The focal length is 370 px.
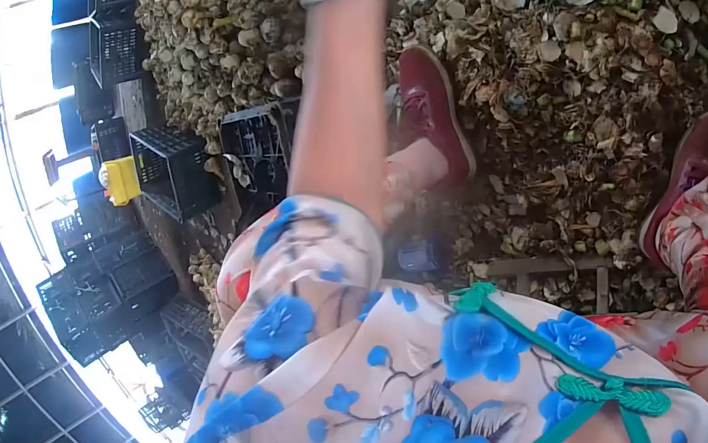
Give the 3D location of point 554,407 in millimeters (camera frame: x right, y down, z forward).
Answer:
(98, 104, 161)

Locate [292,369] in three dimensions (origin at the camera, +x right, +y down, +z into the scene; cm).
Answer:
(-3.3, 7.3, 17.4)

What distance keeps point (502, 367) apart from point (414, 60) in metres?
0.48

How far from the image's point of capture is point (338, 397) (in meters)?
0.17

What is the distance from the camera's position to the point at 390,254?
79.1 cm

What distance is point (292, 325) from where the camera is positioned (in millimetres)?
196

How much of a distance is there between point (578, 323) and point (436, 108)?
422 millimetres

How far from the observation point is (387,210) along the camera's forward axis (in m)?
0.48

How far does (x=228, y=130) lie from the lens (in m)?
0.82

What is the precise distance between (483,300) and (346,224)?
11.5 centimetres

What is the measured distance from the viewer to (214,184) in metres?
1.68

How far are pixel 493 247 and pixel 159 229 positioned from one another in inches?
98.92

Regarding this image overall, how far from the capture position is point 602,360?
0.18m

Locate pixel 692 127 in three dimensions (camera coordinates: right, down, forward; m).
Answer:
(0.453, -0.116, 0.337)

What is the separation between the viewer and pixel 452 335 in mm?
205

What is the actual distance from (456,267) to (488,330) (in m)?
0.53

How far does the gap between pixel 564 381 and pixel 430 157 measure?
1.336 ft

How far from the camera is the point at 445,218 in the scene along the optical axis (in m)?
0.70
